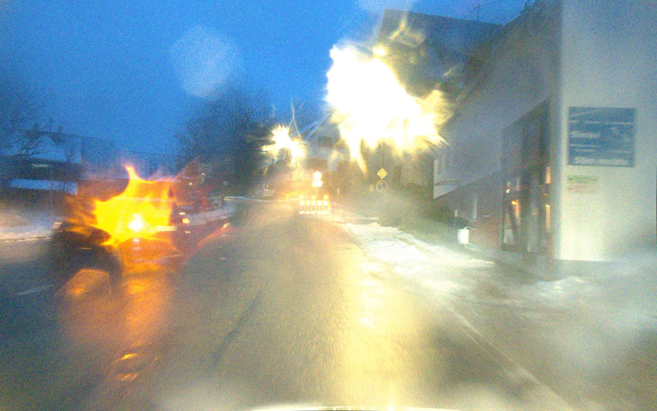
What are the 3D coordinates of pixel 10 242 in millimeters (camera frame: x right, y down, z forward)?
(-12255, 1456, 20963)

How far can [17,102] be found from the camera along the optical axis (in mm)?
31922

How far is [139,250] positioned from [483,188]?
1030 centimetres

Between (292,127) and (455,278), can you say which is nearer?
(455,278)

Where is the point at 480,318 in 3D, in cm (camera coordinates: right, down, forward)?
(197, 148, 742)

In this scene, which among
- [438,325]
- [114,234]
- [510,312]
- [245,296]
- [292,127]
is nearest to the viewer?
[438,325]

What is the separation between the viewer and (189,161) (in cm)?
6288

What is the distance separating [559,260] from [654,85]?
3.51 m

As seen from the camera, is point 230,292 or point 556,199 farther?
point 556,199

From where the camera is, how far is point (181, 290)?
29.7 ft

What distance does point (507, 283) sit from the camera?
33.6 feet

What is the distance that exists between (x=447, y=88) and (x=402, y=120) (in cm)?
416

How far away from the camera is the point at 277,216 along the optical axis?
125 feet

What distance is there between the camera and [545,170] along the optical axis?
38.5ft

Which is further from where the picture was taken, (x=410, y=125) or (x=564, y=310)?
(x=410, y=125)

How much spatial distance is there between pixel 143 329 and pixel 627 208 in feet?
27.9

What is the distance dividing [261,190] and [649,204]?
6569cm

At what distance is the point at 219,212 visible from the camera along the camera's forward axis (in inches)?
1354

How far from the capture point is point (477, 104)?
1778 cm

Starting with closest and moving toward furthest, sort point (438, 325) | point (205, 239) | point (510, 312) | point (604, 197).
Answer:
point (438, 325) → point (510, 312) → point (604, 197) → point (205, 239)

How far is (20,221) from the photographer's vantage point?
2495cm

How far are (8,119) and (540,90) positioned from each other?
101 feet

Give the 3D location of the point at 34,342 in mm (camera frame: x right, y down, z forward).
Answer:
(-3228, 1438, 5947)
